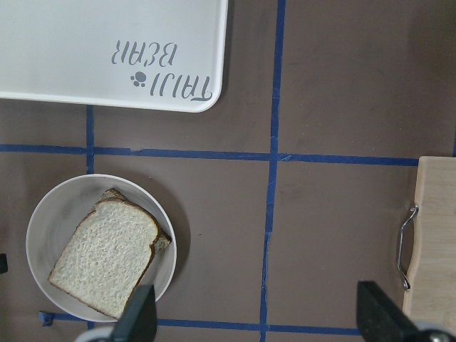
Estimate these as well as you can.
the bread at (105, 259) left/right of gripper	left
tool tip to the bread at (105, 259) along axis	272 mm
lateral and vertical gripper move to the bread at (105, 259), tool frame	left 178 mm, down 85 mm
